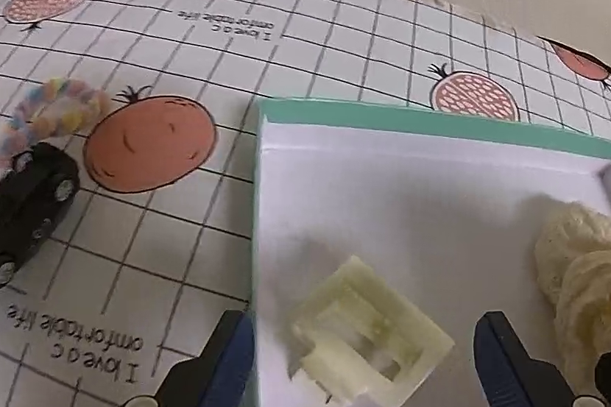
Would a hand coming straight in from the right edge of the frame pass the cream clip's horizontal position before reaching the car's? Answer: Yes.
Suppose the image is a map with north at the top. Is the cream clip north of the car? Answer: No.
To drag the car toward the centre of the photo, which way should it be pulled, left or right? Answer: Right.
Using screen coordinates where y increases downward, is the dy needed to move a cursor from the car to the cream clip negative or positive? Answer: Positive.
